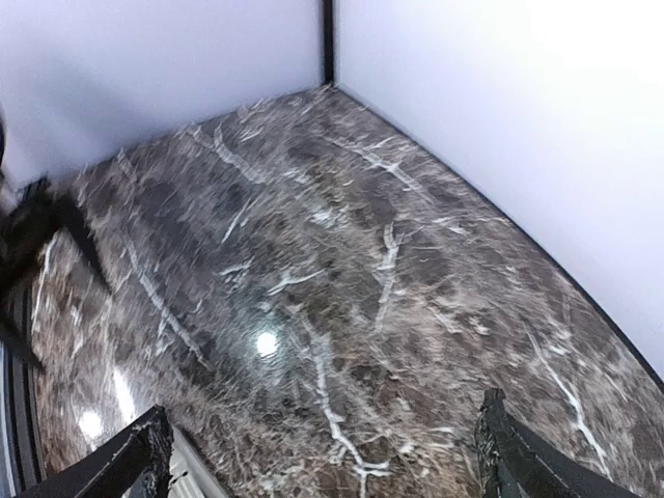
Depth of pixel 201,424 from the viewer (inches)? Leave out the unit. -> 12.4
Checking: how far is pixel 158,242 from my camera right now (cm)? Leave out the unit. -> 47.3
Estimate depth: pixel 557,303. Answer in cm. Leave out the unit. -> 39.4
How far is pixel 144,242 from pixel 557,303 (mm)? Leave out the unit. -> 579
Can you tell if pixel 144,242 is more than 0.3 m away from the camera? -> Yes
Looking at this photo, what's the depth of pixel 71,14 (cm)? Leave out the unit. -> 43.7
